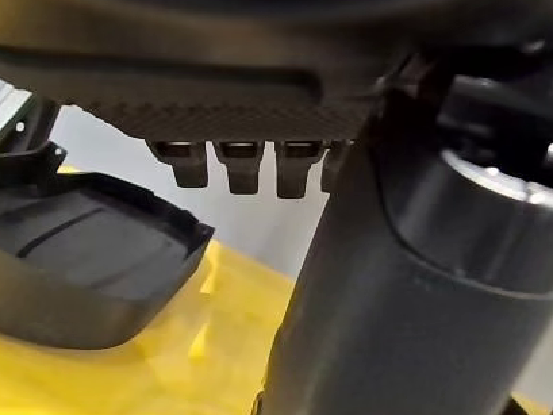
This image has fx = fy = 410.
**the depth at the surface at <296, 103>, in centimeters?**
6.3 centimeters

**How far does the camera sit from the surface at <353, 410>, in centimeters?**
6.8 centimeters

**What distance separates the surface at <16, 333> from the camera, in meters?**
0.152 meters

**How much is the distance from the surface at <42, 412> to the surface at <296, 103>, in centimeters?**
13.5 centimeters

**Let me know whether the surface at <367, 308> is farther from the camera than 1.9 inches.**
yes

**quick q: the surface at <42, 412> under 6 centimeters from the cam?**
no

